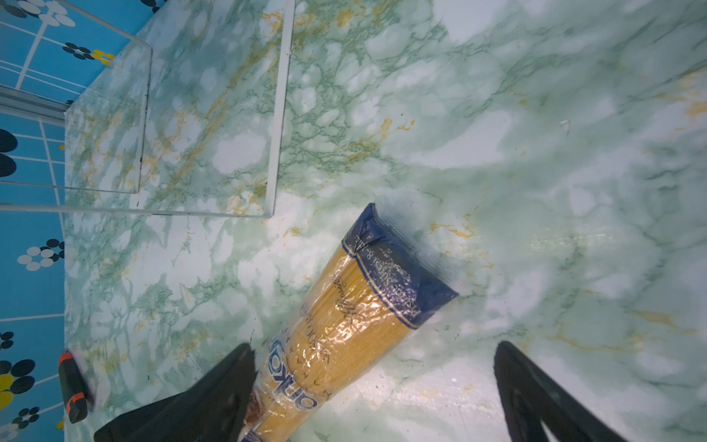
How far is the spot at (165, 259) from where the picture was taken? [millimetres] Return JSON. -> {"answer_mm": 323}
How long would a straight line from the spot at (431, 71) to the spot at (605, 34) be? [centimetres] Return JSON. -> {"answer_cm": 9.3}
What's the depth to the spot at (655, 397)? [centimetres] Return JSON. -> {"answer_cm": 11.7}
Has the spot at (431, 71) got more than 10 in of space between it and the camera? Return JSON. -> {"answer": false}
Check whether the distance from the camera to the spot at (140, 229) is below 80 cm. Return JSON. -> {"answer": true}
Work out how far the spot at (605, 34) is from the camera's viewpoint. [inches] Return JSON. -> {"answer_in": 5.2}
